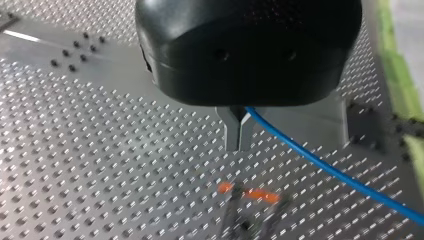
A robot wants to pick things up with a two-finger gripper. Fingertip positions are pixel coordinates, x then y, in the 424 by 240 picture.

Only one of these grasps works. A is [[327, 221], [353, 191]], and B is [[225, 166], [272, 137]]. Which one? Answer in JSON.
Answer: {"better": "A", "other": "slips"}

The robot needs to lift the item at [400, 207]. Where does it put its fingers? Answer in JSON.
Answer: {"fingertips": [[362, 196], [389, 235]]}

